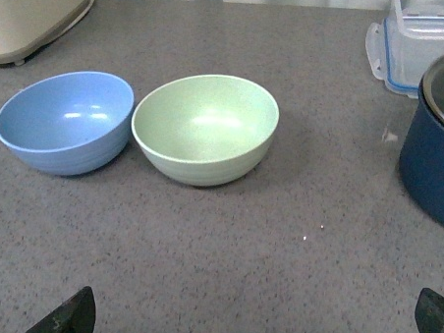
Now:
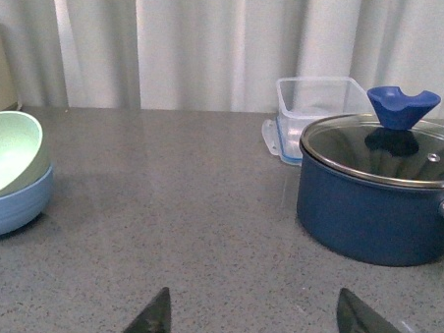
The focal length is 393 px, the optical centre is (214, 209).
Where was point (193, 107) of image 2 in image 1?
[283, 0]
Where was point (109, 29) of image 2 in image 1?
out of view
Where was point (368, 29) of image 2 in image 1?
out of view
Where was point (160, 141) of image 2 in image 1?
[245, 52]
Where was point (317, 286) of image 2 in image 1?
[412, 265]
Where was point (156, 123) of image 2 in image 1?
[240, 24]
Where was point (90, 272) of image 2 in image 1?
[172, 224]
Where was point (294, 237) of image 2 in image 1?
[391, 197]
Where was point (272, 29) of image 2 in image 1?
out of view
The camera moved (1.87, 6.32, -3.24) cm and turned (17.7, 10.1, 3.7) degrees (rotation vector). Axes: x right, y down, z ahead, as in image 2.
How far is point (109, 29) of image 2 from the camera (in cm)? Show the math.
In image 1: out of view, so can't triangulate
Estimated depth ~ 70.6 cm
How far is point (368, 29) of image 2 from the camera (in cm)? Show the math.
In image 1: out of view, so can't triangulate
Estimated depth ~ 67.7 cm
